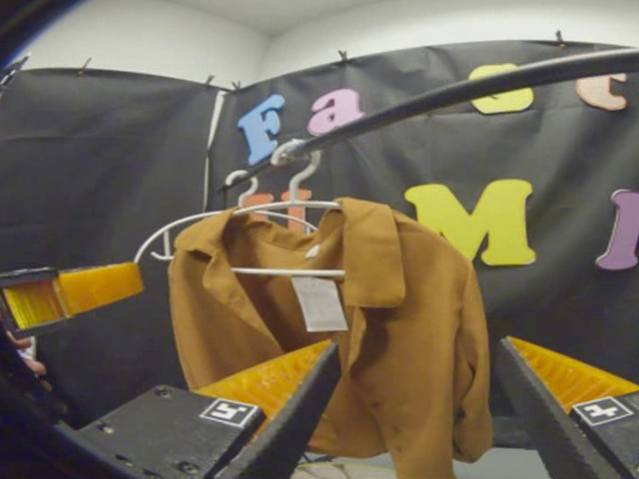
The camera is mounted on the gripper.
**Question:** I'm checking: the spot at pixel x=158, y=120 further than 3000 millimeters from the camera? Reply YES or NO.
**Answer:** NO.

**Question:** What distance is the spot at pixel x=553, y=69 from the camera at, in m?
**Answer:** Approx. 0.122 meters.

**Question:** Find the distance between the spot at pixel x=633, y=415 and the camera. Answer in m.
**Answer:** Approx. 0.045 meters.

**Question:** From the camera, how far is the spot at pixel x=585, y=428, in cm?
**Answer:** Approx. 5.1 centimeters.

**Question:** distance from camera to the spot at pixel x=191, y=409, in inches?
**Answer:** Approx. 3.3 inches.

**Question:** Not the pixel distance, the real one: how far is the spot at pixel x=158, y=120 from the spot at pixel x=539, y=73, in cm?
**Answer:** Approx. 140.4 centimeters.

